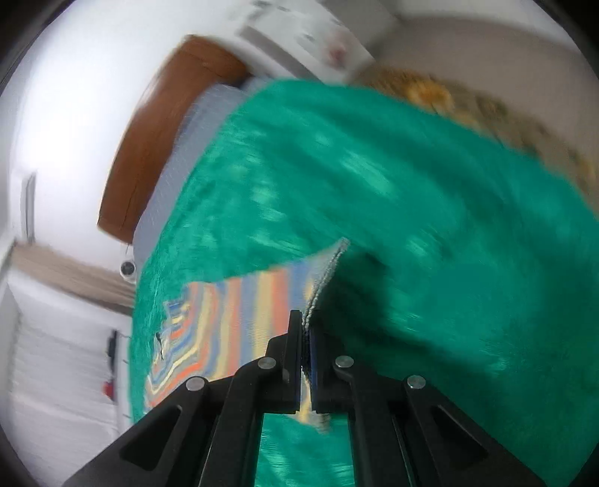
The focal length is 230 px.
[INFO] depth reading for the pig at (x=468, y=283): not visible
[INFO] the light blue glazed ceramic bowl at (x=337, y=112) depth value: no light blue glazed ceramic bowl in this image
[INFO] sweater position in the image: (x=231, y=318)
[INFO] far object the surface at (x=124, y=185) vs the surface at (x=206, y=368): the surface at (x=124, y=185)
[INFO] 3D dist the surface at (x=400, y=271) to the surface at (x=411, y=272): 7 millimetres
